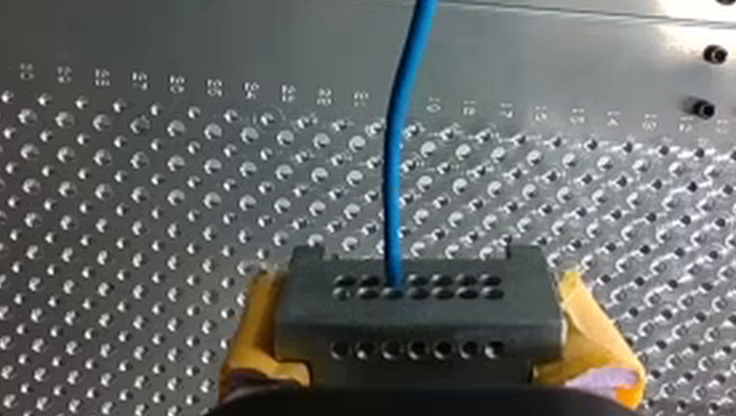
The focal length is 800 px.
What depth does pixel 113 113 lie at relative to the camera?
17.57 inches

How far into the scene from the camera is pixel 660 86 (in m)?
0.43

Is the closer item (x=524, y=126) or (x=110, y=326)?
(x=524, y=126)

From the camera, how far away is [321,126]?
44.4 cm

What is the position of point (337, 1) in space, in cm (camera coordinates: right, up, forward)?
(-1.6, 10.9, 42.1)

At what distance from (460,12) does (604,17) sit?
7.7 centimetres

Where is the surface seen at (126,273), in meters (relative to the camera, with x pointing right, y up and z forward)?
(-0.142, -0.038, 0.481)

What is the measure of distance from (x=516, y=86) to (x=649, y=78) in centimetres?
7.2

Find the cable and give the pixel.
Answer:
[404,84]

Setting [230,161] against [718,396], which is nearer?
[230,161]

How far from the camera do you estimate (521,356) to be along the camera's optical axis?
11.3 cm

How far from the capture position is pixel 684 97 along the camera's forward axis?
431 mm

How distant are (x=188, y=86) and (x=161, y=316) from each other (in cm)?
14.0

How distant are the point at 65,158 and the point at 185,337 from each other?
0.12m

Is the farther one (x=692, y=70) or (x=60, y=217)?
(x=60, y=217)

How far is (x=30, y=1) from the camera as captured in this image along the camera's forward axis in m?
0.43

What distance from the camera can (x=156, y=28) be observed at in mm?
430

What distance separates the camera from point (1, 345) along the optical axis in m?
0.50
